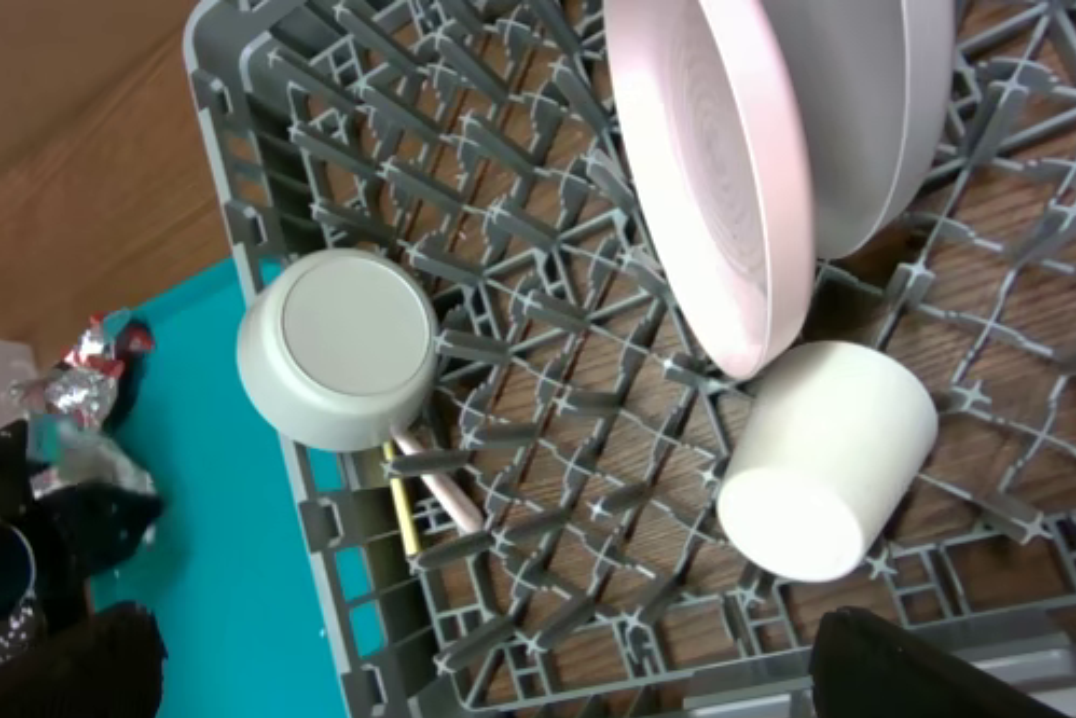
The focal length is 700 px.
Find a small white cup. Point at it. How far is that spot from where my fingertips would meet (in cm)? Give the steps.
Where the fingertips would meet: at (484, 641), depth ~ 9.5 cm
Small white cup: at (839, 434), depth ~ 27.1 cm
Forward = object depth - fingertip depth = 27.1 - 9.5 = 17.6 cm
Right of the fingertips ~ 13.8 cm
Down from the fingertips ~ -1.5 cm
Straight-line distance = sqrt(forward**2 + right**2 + down**2) = sqrt(17.6**2 + 13.8**2 + (-1.5)**2) = 22.4 cm
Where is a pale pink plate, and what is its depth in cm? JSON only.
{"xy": [699, 74], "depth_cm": 30.2}
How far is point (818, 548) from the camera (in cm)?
26.7
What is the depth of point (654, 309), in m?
0.393
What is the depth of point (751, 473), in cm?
27.4
